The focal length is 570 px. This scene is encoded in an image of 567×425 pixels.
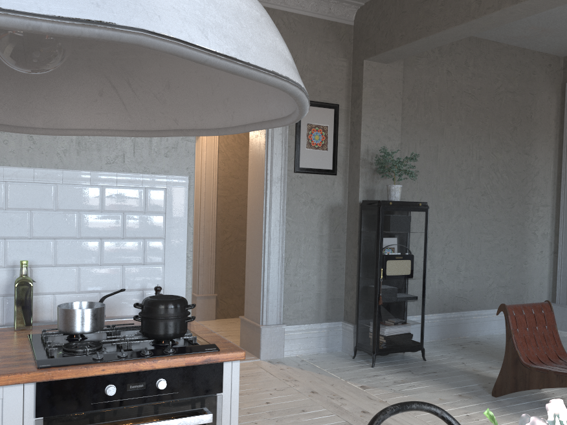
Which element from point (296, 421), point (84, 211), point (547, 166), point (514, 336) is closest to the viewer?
point (84, 211)

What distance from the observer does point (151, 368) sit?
1.94 m

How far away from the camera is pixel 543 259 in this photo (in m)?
6.84

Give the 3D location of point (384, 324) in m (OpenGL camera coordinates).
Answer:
(0.89, -0.99, -5.02)

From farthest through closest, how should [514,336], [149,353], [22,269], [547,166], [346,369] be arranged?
[547,166] → [346,369] → [514,336] → [22,269] → [149,353]

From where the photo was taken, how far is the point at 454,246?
6186 millimetres

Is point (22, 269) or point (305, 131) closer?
point (22, 269)

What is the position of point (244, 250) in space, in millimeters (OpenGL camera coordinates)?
(-471, -461, -7031)

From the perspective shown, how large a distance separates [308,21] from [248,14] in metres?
5.27

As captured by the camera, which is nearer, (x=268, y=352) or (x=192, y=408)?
(x=192, y=408)

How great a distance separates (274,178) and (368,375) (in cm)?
189

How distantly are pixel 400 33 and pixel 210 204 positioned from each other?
3042mm

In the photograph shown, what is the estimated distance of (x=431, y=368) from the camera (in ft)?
16.4

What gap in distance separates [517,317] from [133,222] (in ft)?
9.72

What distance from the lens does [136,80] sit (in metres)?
0.55

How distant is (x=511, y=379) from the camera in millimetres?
4110

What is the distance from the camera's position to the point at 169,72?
0.53 metres

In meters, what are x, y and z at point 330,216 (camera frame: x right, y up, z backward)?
(0.45, -0.04, -5.47)

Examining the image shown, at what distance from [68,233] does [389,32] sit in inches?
139

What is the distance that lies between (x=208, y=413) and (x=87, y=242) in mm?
980

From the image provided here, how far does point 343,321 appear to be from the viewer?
549cm

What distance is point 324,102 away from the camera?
5.39 meters

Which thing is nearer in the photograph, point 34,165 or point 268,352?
point 34,165
